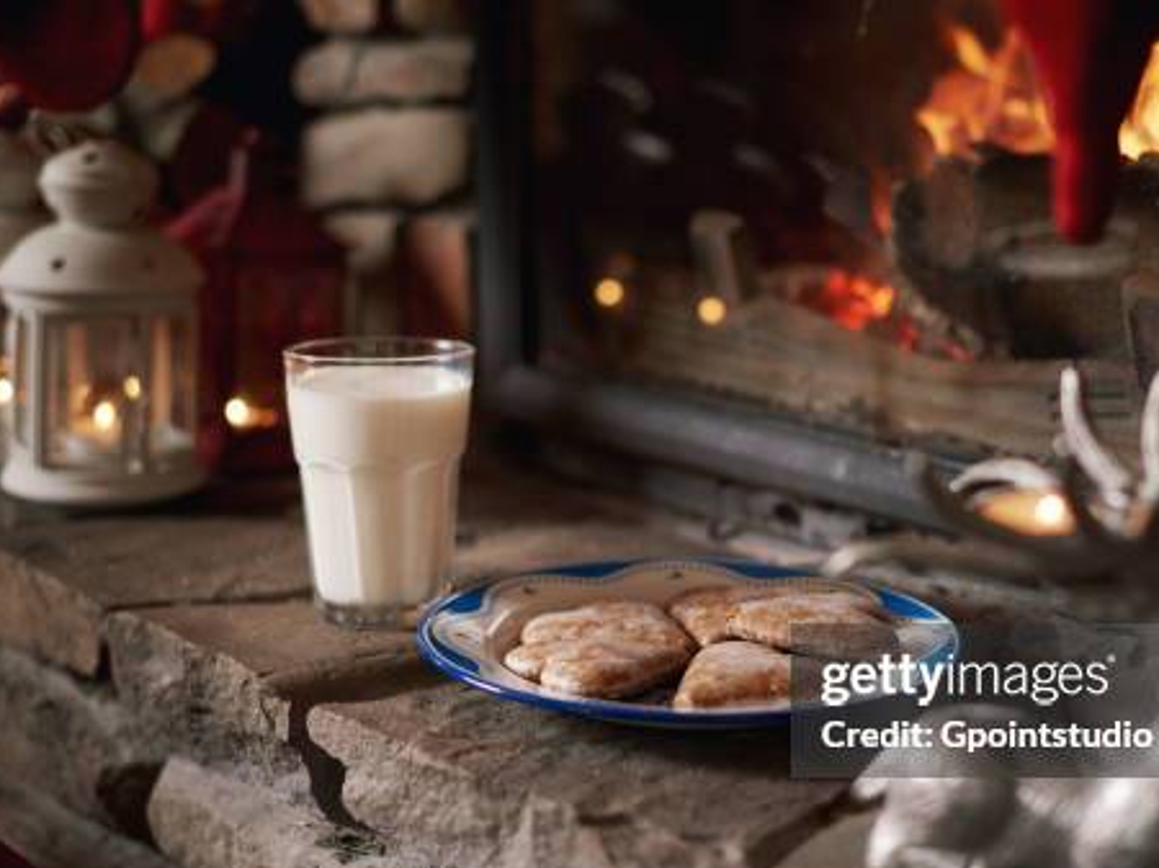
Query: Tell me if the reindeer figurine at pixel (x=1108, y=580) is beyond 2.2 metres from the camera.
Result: No
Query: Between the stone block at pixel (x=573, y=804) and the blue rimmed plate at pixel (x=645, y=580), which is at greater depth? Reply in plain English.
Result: Between the blue rimmed plate at pixel (x=645, y=580) and the stone block at pixel (x=573, y=804), the one that lies farther from the camera is the blue rimmed plate.
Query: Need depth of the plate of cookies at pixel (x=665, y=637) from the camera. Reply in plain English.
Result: From the viewpoint of this photo, the plate of cookies at pixel (x=665, y=637) is 1.33 metres away.
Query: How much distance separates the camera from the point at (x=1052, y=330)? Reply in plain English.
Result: The estimated depth of the point at (x=1052, y=330) from the camera is 1.49 metres.
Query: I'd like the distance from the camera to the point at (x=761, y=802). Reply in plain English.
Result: The distance from the camera to the point at (x=761, y=802) is 1.22 metres.
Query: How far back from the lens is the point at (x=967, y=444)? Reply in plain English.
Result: In camera coordinates, the point at (x=967, y=444) has a depth of 1.52 metres.
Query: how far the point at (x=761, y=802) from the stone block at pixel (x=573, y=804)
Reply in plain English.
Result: The estimated distance from the stone block at pixel (x=573, y=804) to the point at (x=761, y=802) is 0.08 metres.
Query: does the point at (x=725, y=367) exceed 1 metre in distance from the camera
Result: Yes
